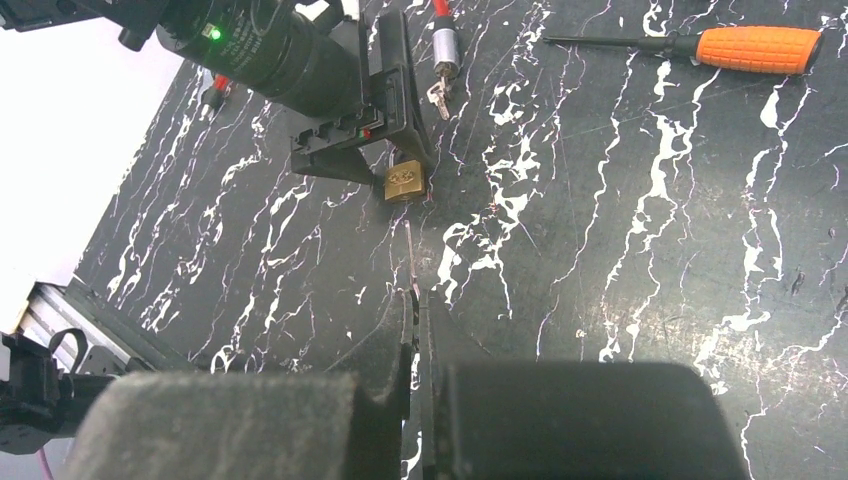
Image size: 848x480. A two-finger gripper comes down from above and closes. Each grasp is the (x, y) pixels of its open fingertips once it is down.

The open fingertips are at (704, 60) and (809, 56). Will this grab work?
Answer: No

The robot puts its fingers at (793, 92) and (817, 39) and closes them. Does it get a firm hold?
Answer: Yes

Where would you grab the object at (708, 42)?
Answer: [[727, 92], [782, 24]]

